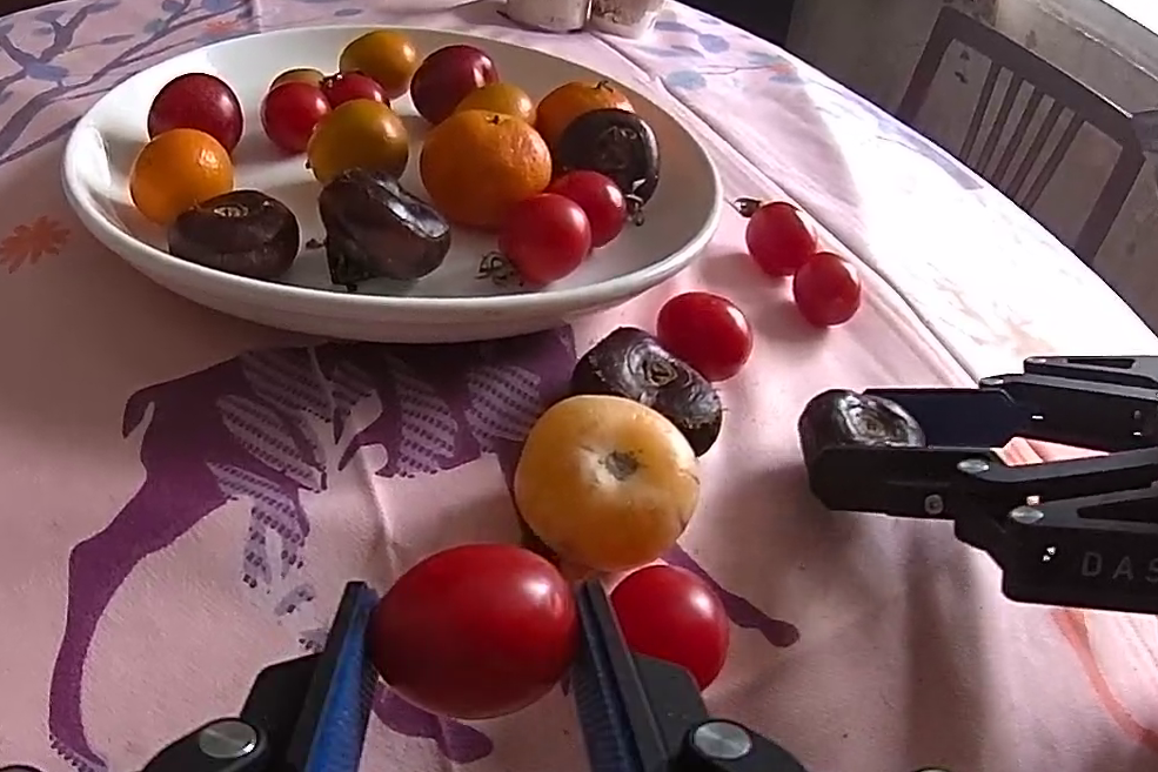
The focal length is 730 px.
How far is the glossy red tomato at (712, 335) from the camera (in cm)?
23.6
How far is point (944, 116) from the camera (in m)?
0.780
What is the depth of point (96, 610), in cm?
14.8
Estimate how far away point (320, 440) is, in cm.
19.3
